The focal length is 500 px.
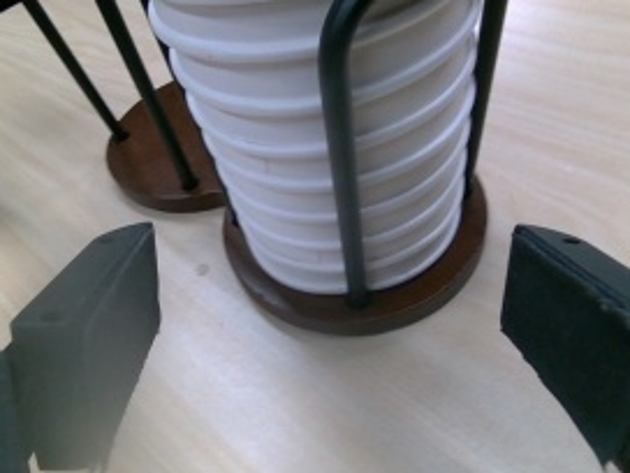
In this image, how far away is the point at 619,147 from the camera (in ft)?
0.710

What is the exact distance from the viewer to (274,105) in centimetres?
11.5

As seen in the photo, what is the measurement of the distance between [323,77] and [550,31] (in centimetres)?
22.9

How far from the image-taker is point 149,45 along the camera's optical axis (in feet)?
1.159

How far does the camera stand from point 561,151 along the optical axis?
8.67 inches

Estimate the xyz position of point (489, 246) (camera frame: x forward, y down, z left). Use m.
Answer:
(0.195, 0.004, -0.066)

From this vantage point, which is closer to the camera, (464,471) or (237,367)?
(464,471)

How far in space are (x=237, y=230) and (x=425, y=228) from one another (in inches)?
3.18

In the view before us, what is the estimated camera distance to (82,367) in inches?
2.58

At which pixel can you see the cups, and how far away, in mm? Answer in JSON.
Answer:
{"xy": [306, 119], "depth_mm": 119}

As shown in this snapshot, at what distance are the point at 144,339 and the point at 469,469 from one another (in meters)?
0.107

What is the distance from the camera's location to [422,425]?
158 millimetres

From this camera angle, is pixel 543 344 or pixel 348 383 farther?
pixel 348 383

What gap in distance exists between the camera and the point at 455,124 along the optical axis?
0.461 ft

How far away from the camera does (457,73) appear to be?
129mm

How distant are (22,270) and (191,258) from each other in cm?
8.7

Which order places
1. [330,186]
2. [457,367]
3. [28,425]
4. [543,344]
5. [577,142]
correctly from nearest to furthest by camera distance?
[28,425]
[543,344]
[330,186]
[457,367]
[577,142]

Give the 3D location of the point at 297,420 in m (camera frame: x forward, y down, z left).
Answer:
(0.165, 0.060, 0.006)
